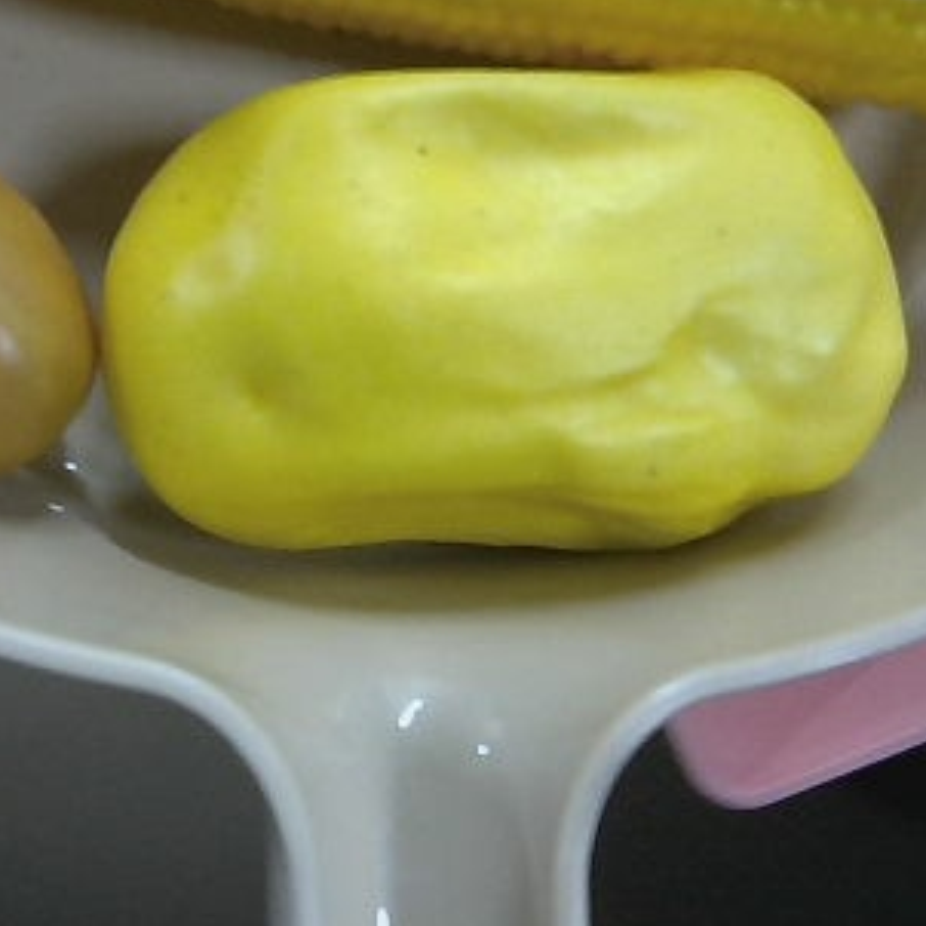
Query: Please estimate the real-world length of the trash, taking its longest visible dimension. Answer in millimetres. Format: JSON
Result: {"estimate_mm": 93}
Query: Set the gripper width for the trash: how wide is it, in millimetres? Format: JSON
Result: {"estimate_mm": 53}
